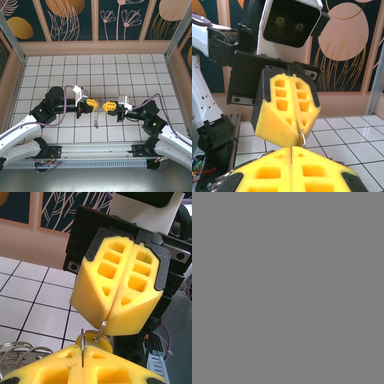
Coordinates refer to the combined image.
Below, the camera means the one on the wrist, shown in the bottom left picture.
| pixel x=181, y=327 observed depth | 60.9cm. |
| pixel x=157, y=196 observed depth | 14.1cm. |
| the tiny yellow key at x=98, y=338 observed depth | 11.2cm. |
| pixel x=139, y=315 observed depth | 11.6cm. |
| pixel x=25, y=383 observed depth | 6.1cm. |
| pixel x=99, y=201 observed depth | 63.5cm. |
